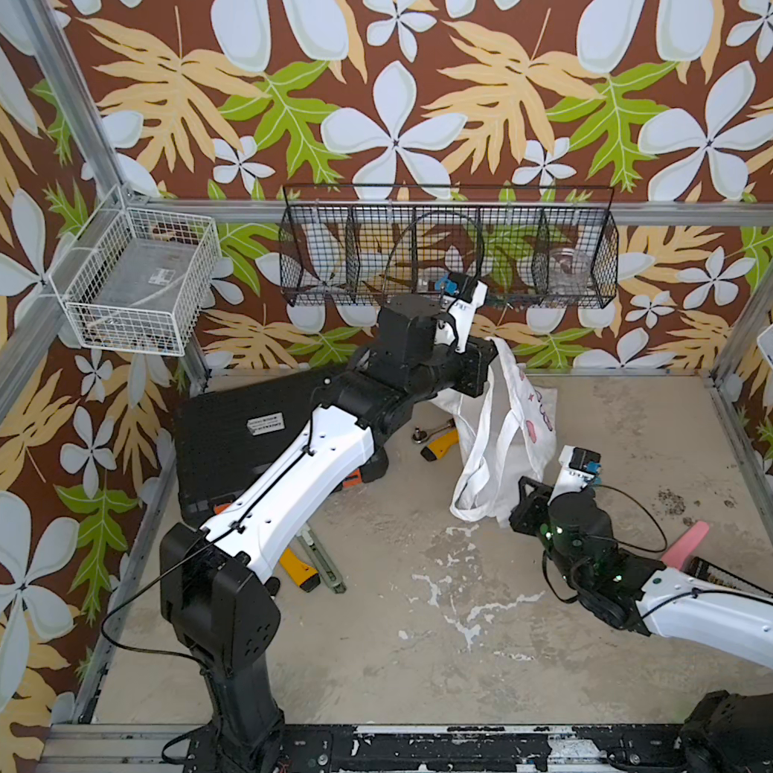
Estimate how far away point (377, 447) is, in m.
0.578
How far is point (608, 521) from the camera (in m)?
0.630
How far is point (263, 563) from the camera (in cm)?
48.2
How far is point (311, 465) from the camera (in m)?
0.519
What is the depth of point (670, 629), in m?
0.587
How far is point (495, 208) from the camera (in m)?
0.930
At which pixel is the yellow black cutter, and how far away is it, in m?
(307, 579), 0.910 m
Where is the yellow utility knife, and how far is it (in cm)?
(439, 448), 107.3 cm
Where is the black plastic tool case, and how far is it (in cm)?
(245, 432), 103.8 cm
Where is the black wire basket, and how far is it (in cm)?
(518, 247), 99.3 cm
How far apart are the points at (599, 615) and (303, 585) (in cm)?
48.9
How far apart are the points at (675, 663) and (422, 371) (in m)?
0.617
